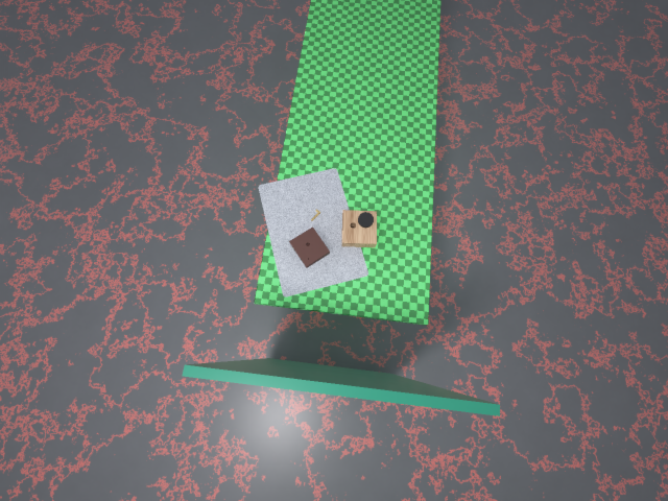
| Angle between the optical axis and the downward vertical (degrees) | 17 deg |
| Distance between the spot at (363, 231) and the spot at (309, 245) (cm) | 18.9 cm |
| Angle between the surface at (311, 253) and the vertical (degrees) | 89 deg |
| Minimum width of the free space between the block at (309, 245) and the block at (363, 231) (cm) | 4.8 cm |
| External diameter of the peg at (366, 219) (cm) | 5.3 cm |
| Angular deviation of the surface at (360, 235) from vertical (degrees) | 90 deg |
